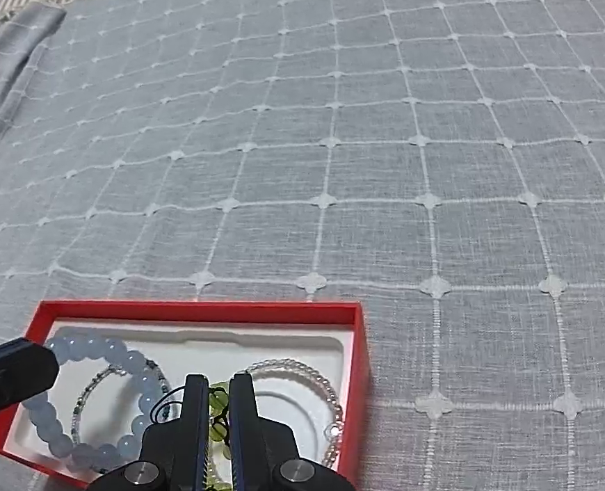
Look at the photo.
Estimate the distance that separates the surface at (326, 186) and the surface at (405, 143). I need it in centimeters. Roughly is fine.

Approximately 8 centimeters

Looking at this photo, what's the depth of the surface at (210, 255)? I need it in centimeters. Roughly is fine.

Approximately 29 centimeters

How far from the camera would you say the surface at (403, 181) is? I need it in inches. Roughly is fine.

Approximately 12 inches

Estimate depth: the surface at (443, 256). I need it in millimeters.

Approximately 250 millimeters

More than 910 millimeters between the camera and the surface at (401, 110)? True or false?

False

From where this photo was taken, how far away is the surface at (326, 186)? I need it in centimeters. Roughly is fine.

Approximately 31 centimeters

